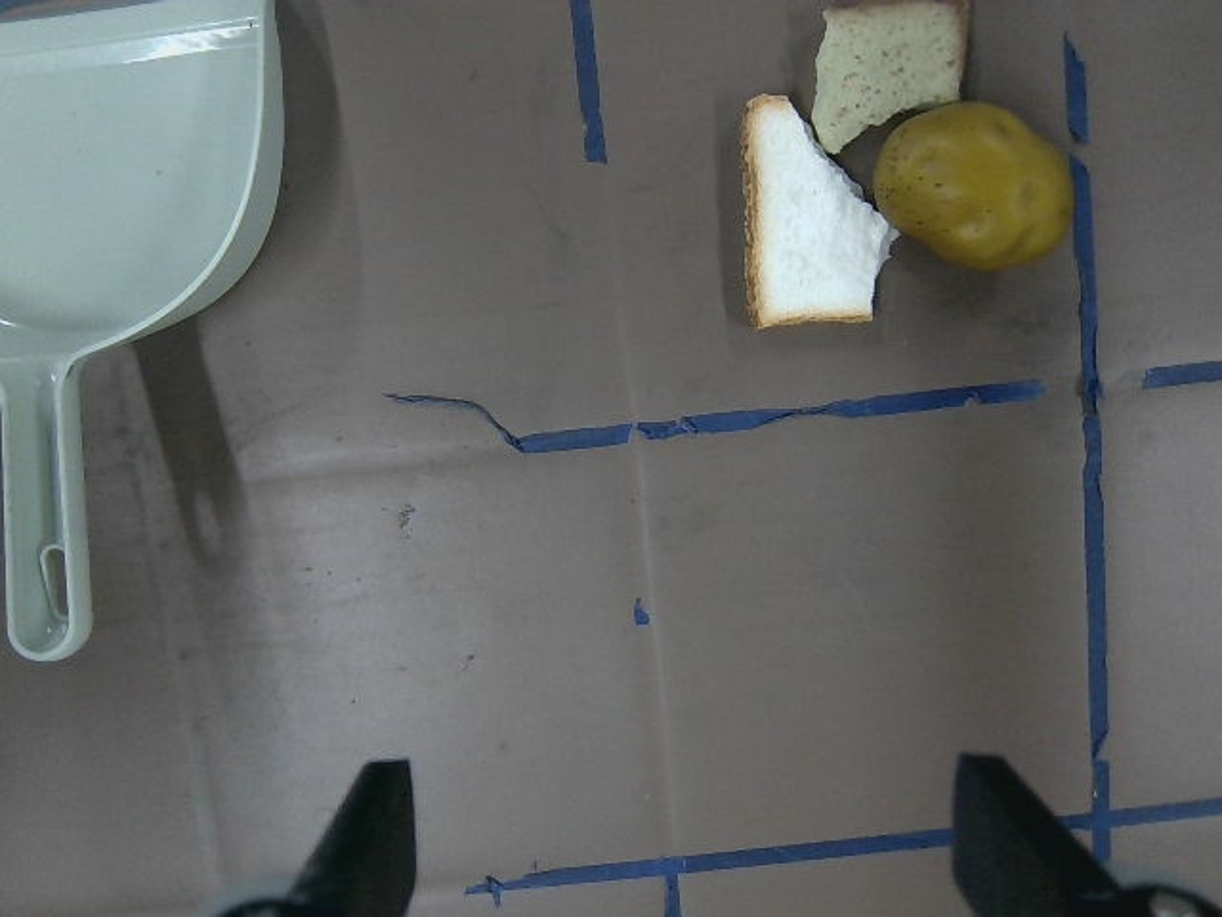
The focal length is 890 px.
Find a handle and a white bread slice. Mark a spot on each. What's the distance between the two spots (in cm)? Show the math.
Handle: pixel (41, 392), depth ≈ 38.9 cm
White bread slice: pixel (816, 239), depth ≈ 42.7 cm
Gap in the image plane ≈ 35.7 cm
Depth gap = 42.7 - 38.9 = 3.8 cm
Straight-line distance = √(gap in the image plane² + depth gap²) = √(35.7² + 3.8²) = 35.9 cm
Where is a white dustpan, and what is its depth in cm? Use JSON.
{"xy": [142, 113], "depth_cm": 43.1}
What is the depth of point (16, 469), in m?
0.380
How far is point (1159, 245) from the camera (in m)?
0.442
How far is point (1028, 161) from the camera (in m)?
0.389
